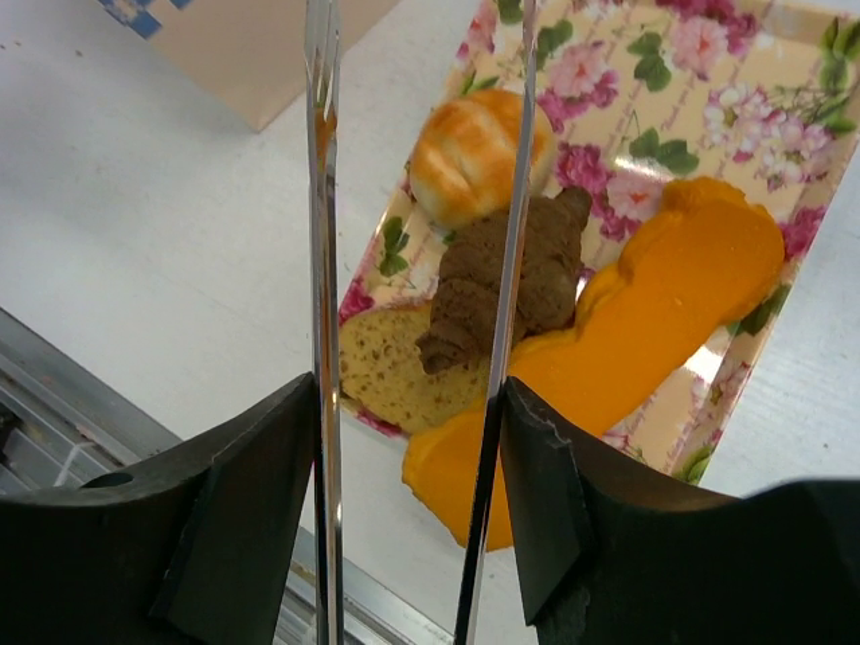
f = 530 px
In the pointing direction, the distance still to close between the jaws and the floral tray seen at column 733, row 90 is 19.9 cm.
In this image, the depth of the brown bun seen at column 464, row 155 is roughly 26.8 cm.
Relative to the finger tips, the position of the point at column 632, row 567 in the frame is lower.
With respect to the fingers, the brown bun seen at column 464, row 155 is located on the right.
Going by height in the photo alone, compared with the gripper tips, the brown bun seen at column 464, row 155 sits higher.
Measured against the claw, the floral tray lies right.
